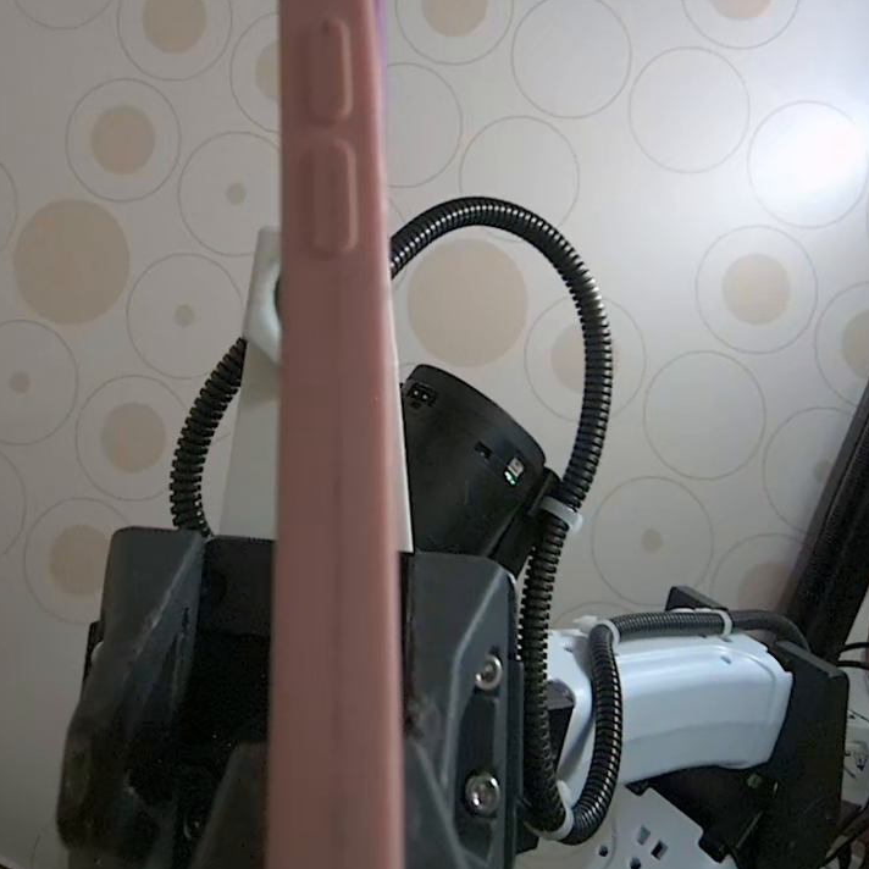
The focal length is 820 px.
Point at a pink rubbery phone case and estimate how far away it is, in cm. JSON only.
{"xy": [332, 804], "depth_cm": 6.3}
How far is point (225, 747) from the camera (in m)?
0.189
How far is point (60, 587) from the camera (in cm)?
72.7
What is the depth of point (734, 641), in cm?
42.2
